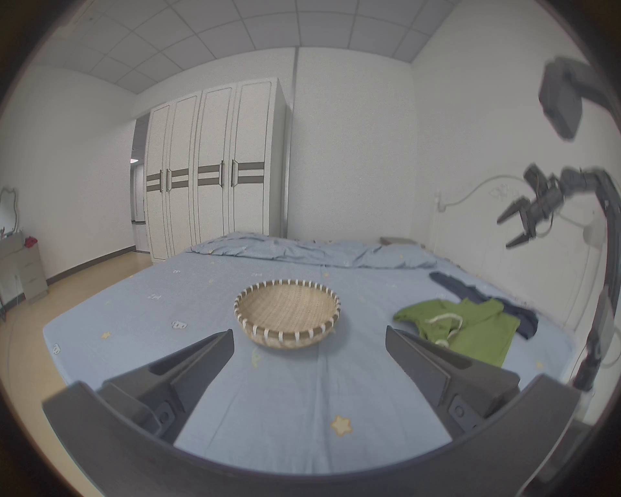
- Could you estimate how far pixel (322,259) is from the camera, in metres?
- Approx. 0.939 metres.
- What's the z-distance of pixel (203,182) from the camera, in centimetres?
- Approx. 134.8 centimetres.
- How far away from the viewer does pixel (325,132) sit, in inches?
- Approx. 66.0 inches.
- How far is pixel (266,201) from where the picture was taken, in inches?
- Approx. 55.0 inches.
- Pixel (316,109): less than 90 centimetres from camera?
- No.
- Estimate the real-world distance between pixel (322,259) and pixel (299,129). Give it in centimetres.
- Approx. 160.7 centimetres.
